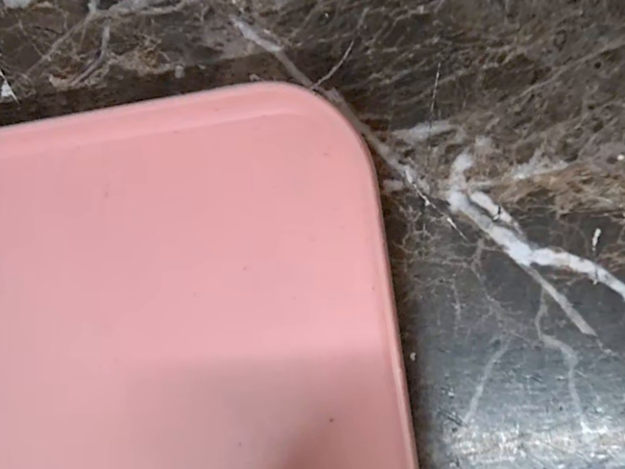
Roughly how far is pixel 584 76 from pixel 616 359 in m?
0.09

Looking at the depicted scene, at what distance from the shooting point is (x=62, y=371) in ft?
0.91

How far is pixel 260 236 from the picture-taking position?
0.23 meters

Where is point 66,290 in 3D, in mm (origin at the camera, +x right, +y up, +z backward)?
(-90, -20, -271)

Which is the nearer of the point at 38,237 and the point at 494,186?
the point at 494,186

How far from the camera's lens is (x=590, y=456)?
0.20 m

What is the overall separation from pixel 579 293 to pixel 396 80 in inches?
3.47

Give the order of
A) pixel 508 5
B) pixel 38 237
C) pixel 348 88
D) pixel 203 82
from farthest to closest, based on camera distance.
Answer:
pixel 38 237 > pixel 203 82 > pixel 348 88 > pixel 508 5

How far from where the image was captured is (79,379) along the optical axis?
0.906ft

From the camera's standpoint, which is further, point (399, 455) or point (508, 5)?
point (399, 455)

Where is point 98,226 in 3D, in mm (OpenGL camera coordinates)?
(-75, 3, -259)

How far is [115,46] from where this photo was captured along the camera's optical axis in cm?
25.0

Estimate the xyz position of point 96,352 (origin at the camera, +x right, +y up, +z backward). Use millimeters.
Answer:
(-79, -42, -271)

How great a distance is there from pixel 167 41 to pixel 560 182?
0.473 ft

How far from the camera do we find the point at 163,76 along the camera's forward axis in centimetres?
24.4

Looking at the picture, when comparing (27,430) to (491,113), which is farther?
(27,430)

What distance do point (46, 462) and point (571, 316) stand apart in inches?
8.53

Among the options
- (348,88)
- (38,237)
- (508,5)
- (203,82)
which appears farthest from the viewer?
(38,237)

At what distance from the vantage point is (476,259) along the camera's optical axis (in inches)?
8.20

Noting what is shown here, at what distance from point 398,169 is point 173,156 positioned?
3.23 inches

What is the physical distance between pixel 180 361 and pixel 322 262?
69 mm

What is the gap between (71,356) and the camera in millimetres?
276

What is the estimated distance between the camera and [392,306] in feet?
0.69
